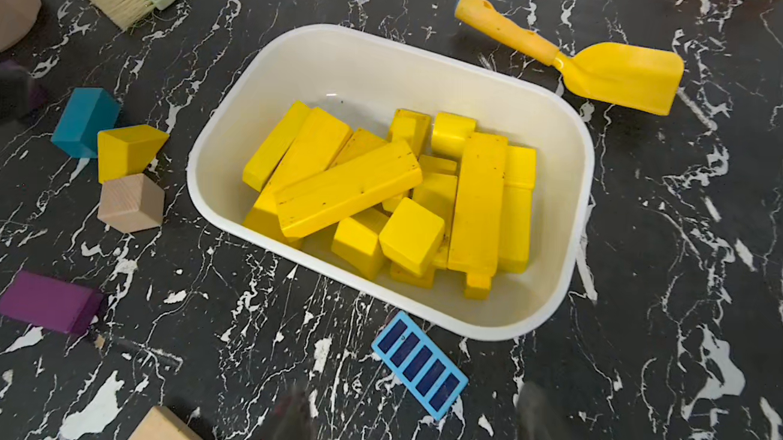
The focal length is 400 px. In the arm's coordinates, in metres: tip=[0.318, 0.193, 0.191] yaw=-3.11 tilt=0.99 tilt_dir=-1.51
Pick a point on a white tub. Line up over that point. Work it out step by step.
White tub: at (354, 60)
Spot straight below the gripper: (426, 418)
Error right in the picture: about -0.056 m
Error up in the picture: about 0.230 m
Picture right, in the arm's axes = (cos(yaw), sin(yaw)) = (cos(-3.11), sin(-3.11)) = (-1.000, -0.032)
Picture up, in the arm's axes = (-sin(yaw), cos(yaw)) = (0.032, -1.000)
Move = error right * picture right + error up * picture up = -0.056 * (-1.000, -0.032) + 0.230 * (0.032, -1.000) = (0.063, -0.228) m
Goal = tip + move = (0.318, 0.193) + (0.063, -0.228) = (0.381, -0.035) m
Distance to move = sqrt(0.063^2 + (-0.228)^2) = 0.237 m
Lined up before moving (within 0.02 m)? 0.237 >= 0.02, so no
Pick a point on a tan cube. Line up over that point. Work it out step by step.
Tan cube: at (131, 203)
Spot straight below the gripper: (426, 418)
Error right in the picture: about -0.207 m
Error up in the picture: about 0.121 m
Picture right, in the arm's axes = (cos(yaw), sin(yaw)) = (cos(-3.11), sin(-3.11)) = (-1.000, -0.032)
Picture up, in the arm's axes = (-sin(yaw), cos(yaw)) = (0.032, -1.000)
Move = error right * picture right + error up * picture up = -0.207 * (-1.000, -0.032) + 0.121 * (0.032, -1.000) = (0.211, -0.114) m
Goal = tip + move = (0.318, 0.193) + (0.211, -0.114) = (0.529, 0.079) m
Distance to move = sqrt(0.211^2 + (-0.114)^2) = 0.240 m
Lined up before moving (within 0.02 m)? 0.240 >= 0.02, so no
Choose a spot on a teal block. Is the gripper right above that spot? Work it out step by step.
Teal block: at (83, 123)
Spot straight below the gripper: (426, 418)
Error right in the picture: about -0.273 m
Error up in the picture: about 0.189 m
Picture right, in the arm's axes = (cos(yaw), sin(yaw)) = (cos(-3.11), sin(-3.11)) = (-1.000, -0.032)
Picture up, in the arm's axes = (-sin(yaw), cos(yaw)) = (0.032, -1.000)
Move = error right * picture right + error up * picture up = -0.273 * (-1.000, -0.032) + 0.189 * (0.032, -1.000) = (0.279, -0.180) m
Goal = tip + move = (0.318, 0.193) + (0.279, -0.180) = (0.597, 0.013) m
Distance to move = sqrt(0.279^2 + (-0.180)^2) = 0.332 m
Lined up (within 0.02 m)? 0.332 >= 0.02, so no
